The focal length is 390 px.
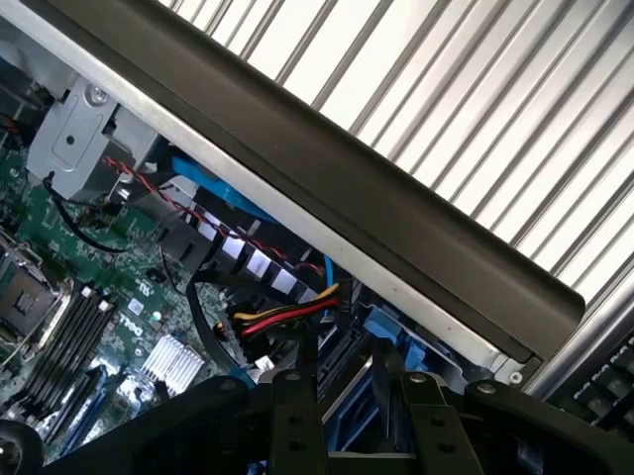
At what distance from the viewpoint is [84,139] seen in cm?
26.1

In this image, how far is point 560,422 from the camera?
8.5cm

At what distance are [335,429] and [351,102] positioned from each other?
9.97 inches

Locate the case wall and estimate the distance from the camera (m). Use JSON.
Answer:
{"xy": [396, 228], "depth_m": 0.164}

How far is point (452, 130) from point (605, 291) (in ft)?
0.589

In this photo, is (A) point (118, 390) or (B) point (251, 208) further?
(A) point (118, 390)

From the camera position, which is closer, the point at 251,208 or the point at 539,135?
the point at 251,208

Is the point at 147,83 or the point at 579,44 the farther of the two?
the point at 579,44

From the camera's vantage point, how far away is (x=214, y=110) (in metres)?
0.172

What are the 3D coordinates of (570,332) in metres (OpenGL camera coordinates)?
(0.103, -0.037, -0.157)

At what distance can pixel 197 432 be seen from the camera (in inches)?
3.48

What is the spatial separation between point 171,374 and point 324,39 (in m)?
0.325

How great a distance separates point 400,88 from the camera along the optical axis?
32.5cm

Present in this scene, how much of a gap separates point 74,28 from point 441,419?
0.726 ft

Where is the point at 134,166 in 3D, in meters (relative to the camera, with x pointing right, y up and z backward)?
(-0.089, 0.037, -0.188)

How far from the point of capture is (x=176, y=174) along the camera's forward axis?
0.758 ft

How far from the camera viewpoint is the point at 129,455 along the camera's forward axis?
0.073 metres

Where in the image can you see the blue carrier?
(388,332)

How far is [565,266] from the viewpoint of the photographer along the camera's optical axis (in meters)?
0.314
